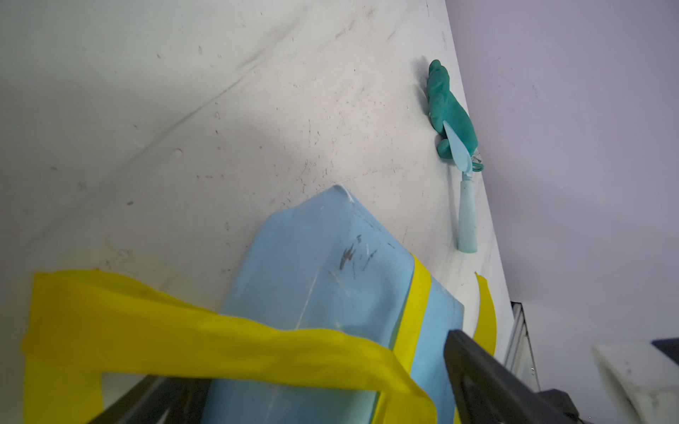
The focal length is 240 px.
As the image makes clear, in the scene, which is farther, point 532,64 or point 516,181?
point 516,181

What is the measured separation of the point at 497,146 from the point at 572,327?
1.365 feet

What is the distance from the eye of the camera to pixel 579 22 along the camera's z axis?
0.407 m

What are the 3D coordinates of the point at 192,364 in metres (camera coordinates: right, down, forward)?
(-0.045, 0.047, 0.076)

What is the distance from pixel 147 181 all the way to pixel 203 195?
1.01 inches

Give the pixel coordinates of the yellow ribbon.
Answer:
(183,323)

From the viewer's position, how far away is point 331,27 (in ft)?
0.751

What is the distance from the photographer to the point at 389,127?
0.917 feet

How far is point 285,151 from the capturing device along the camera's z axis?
177 mm

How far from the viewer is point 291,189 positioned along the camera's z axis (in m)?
0.176

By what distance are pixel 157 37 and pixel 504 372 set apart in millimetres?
208

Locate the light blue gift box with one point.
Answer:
[313,278]

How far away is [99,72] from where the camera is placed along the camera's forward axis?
111 mm

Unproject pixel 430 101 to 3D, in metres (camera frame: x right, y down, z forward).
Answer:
(0.135, -0.141, 0.332)

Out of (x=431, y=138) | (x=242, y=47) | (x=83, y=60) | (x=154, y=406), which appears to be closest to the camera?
(x=154, y=406)

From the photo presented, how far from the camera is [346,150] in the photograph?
0.222 meters

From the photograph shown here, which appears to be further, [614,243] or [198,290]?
[614,243]

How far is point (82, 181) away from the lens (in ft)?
0.339

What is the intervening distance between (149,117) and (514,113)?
62.2 cm
